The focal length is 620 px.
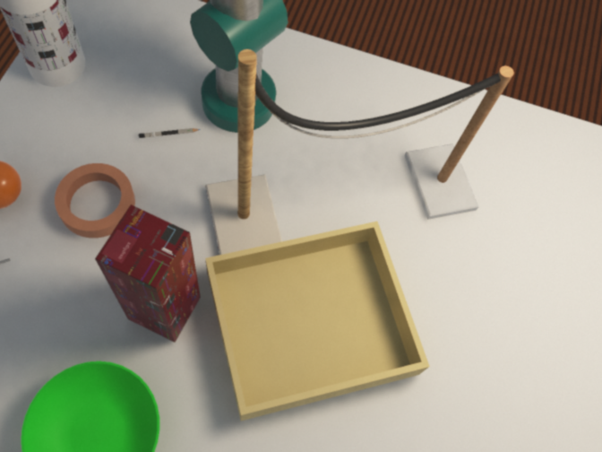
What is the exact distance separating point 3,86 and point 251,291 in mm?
512

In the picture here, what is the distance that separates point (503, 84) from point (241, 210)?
14.48 inches

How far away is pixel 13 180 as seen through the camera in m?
0.838

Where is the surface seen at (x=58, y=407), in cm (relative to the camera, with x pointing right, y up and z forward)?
(-29.6, -22.2, 75.0)

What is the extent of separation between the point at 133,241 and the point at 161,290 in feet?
0.189

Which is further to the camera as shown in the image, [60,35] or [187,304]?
[60,35]

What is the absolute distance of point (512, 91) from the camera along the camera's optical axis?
2.031 meters

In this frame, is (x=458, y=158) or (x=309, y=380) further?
(x=458, y=158)

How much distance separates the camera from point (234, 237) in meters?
0.867

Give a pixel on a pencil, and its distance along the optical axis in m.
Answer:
(167,133), 0.939 m

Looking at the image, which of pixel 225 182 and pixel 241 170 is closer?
pixel 241 170

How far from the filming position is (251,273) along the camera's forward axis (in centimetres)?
85.9

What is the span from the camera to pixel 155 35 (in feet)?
3.359

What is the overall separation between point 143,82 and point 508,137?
0.584 meters

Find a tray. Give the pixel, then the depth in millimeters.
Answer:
(313, 319), 840 millimeters

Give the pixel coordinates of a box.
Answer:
(151, 272)

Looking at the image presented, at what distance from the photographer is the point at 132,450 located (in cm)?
74.3

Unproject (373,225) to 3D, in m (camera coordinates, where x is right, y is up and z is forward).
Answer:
(0.098, 0.001, 0.856)

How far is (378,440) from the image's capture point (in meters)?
0.785

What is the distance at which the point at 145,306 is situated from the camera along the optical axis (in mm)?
706
